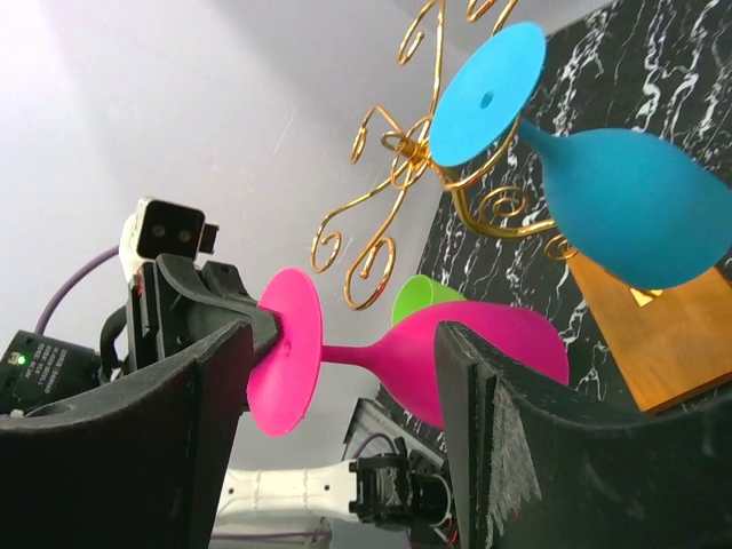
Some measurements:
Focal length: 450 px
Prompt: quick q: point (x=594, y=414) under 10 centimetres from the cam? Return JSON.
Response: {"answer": true}

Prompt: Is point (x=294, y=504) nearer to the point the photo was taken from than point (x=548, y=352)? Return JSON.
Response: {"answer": false}

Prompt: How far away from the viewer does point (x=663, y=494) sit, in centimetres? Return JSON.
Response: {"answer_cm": 4.5}

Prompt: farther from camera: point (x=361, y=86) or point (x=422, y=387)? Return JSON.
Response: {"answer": "point (x=361, y=86)"}

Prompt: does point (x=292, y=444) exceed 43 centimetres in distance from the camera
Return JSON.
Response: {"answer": true}

